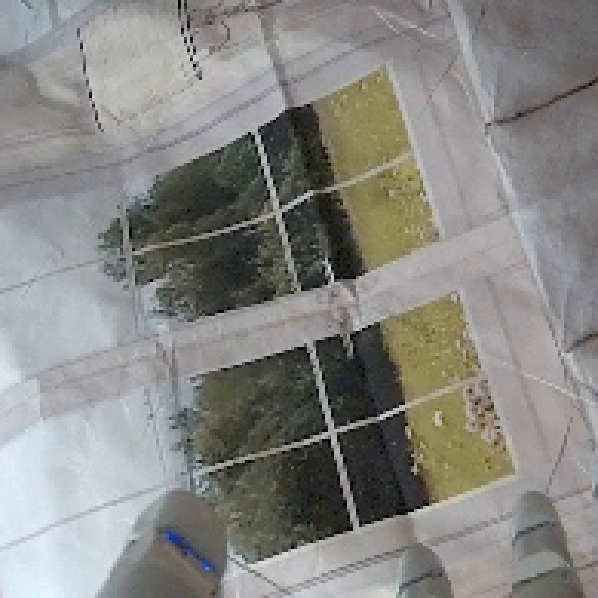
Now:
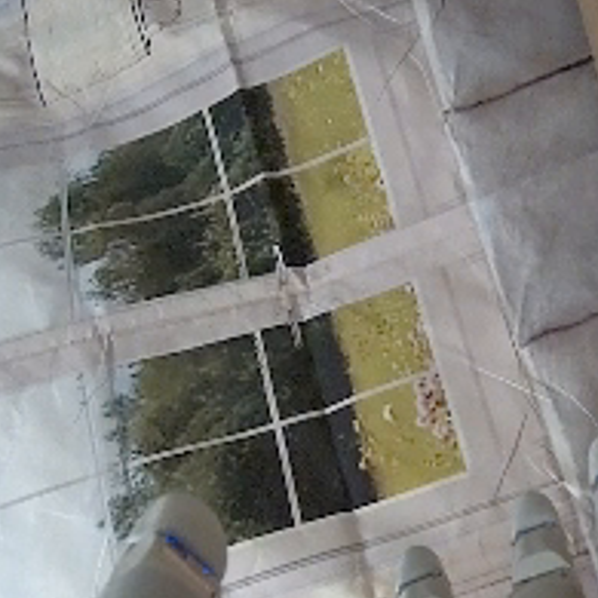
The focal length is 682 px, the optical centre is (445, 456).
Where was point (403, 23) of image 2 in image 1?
[443, 39]
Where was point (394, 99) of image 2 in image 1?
[436, 114]
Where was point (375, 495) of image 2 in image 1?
[428, 498]
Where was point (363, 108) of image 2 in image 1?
[406, 124]
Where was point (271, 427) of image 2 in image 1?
[326, 436]
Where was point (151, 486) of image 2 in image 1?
[216, 493]
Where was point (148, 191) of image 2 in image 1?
[203, 211]
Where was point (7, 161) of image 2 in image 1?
[70, 186]
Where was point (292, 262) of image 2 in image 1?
[342, 275]
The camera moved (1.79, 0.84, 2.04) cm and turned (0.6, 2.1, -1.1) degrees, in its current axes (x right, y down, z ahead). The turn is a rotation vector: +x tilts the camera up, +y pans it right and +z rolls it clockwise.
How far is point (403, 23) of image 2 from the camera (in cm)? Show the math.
Match in image 1: (443, 39)
Lens distortion: small, but non-square pixels can throw off triangulation
Estimated depth ≈ 56.0 cm
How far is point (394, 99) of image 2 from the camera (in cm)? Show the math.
Match in image 1: (436, 114)
Lens distortion: small, but non-square pixels can throw off triangulation
Estimated depth ≈ 55.0 cm
